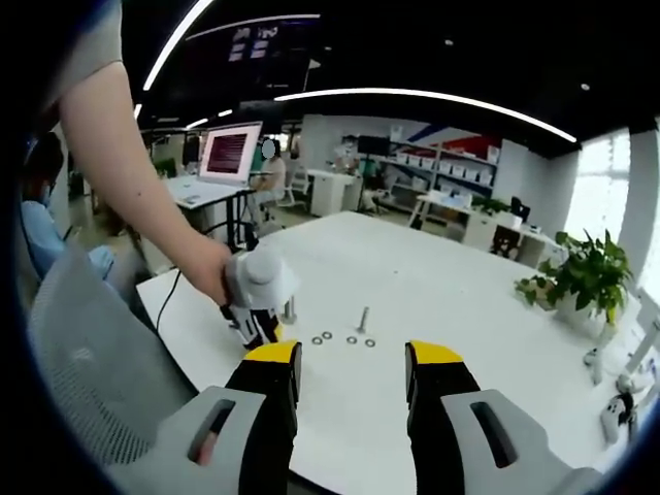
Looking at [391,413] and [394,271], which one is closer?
[391,413]

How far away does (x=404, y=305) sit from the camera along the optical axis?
20.04 inches

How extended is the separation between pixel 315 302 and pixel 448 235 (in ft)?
12.30

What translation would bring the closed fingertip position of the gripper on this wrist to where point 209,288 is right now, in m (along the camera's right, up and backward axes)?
(-0.175, 0.005, -0.094)

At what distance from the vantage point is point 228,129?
2.312ft

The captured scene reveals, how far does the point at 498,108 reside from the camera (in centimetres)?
253.4

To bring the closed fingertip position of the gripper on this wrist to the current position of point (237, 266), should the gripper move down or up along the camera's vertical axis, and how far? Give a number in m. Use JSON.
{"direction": "up", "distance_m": 0.033}

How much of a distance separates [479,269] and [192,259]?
94.1 cm

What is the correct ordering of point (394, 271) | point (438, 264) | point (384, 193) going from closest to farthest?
1. point (394, 271)
2. point (438, 264)
3. point (384, 193)

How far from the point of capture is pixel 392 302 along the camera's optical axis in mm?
518

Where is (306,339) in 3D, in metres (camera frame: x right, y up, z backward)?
(-0.072, -0.171, -0.369)

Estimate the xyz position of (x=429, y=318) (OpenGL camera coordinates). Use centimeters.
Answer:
(19.7, -17.0, -47.2)

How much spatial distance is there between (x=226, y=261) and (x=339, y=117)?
642.8 centimetres

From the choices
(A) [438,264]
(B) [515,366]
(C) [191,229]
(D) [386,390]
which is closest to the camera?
(C) [191,229]

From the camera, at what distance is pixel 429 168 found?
15.600 feet

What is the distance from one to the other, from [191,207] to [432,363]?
64.8 cm

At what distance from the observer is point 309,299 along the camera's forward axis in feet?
1.59

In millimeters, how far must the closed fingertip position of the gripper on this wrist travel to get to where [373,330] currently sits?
316

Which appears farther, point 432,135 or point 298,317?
point 432,135

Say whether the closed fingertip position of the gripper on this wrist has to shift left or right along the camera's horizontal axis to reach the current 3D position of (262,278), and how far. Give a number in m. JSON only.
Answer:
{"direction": "left", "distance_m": 0.094}

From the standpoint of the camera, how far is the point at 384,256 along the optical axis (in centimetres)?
77.9

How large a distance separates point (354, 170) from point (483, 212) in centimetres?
273.5

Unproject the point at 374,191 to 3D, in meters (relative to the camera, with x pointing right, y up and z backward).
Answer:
(0.615, 1.188, -4.567)

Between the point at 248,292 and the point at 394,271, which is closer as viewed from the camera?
the point at 248,292

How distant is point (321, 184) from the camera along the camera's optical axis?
11.774 ft

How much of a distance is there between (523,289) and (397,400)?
639 millimetres

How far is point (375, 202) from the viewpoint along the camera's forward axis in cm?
463.1
